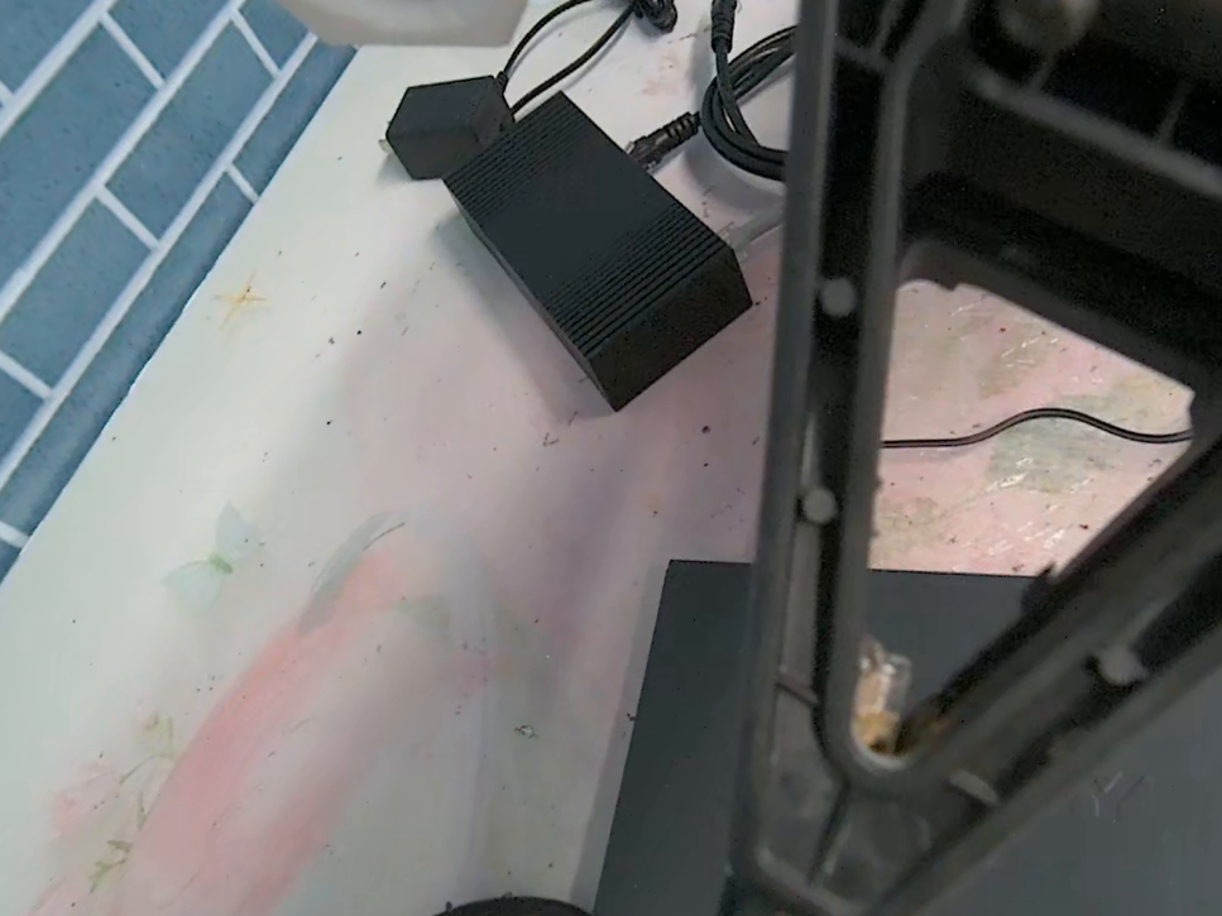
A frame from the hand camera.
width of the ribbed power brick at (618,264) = 66 mm
